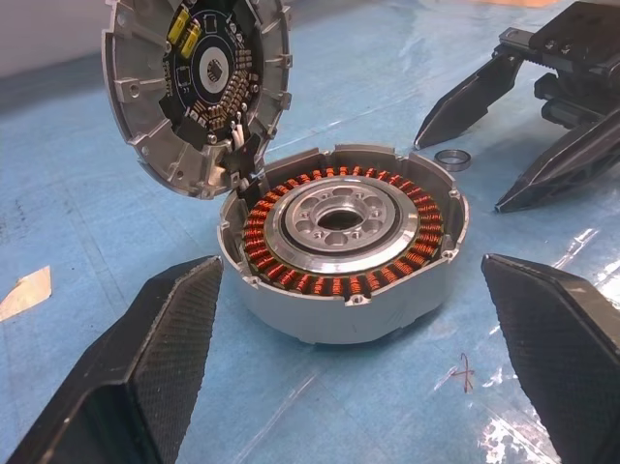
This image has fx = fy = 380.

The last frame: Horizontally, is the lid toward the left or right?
Left.

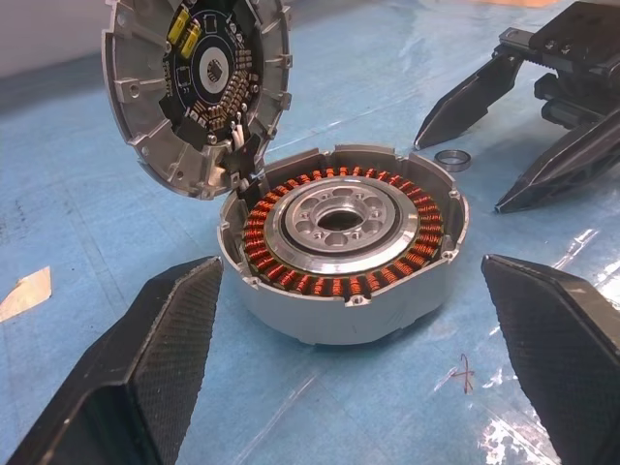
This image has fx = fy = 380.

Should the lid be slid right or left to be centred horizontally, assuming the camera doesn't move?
Right.

